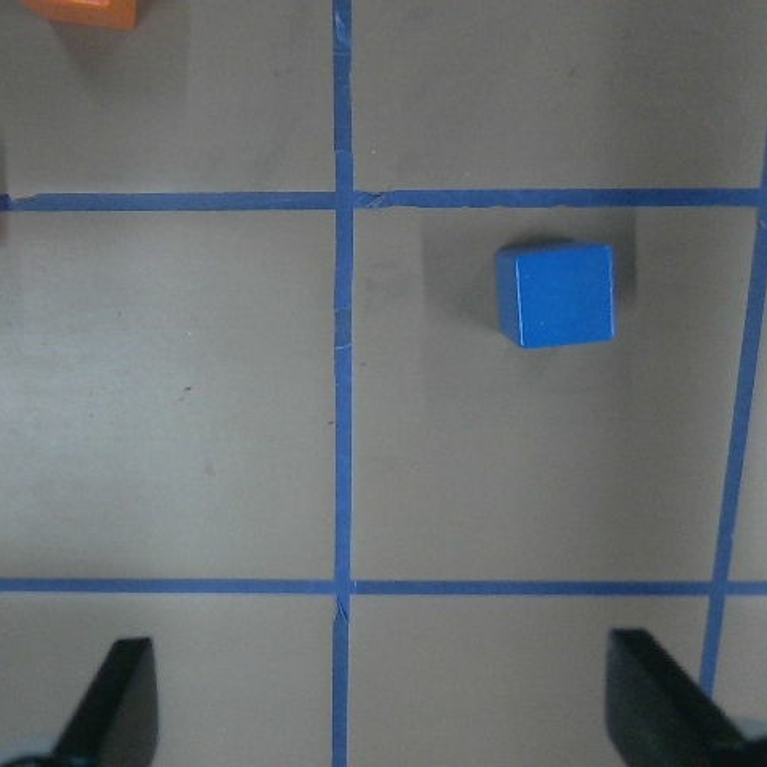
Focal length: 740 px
1. Tell me whether the blue block sits left of the fingers.
Nope.
2. Going by the picture from the wrist, should the gripper shift up or shift down to point at the blue block?
Up.
3. Still short of the blue block after the jaws advance 6.6 inches straight ahead?
Yep.
